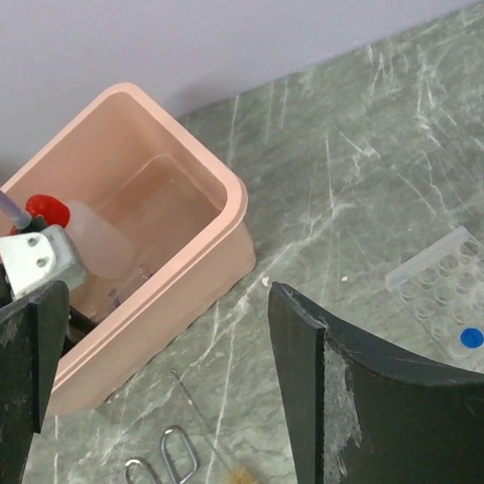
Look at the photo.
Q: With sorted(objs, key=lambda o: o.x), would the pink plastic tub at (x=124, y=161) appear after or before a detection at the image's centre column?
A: Before.
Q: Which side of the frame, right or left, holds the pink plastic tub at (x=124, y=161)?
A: Left.
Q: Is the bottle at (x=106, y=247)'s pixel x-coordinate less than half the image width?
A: Yes.
